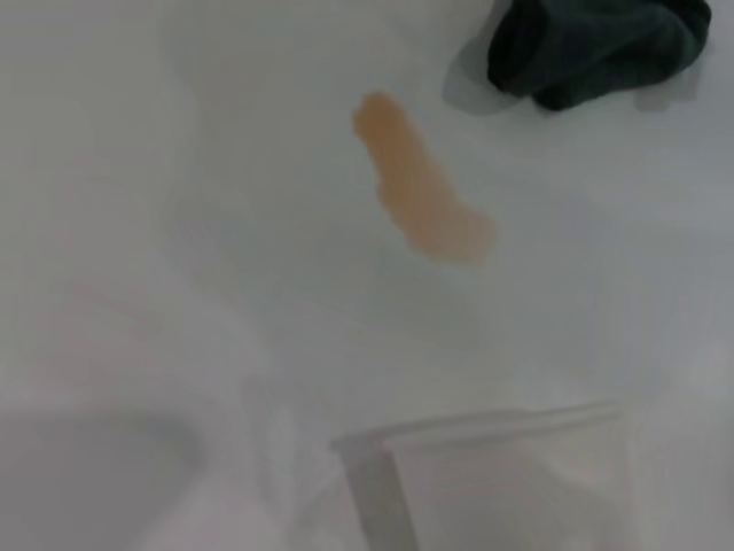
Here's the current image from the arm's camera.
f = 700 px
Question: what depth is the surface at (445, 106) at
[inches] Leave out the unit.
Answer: 11.8

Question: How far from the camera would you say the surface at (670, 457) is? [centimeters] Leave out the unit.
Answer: 26.8

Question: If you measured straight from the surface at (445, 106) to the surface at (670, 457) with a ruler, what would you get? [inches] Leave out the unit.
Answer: 6.5

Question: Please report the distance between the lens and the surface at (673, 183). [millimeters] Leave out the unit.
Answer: 318

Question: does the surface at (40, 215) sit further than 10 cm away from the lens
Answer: Yes

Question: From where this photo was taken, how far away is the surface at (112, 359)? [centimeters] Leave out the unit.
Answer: 22.5

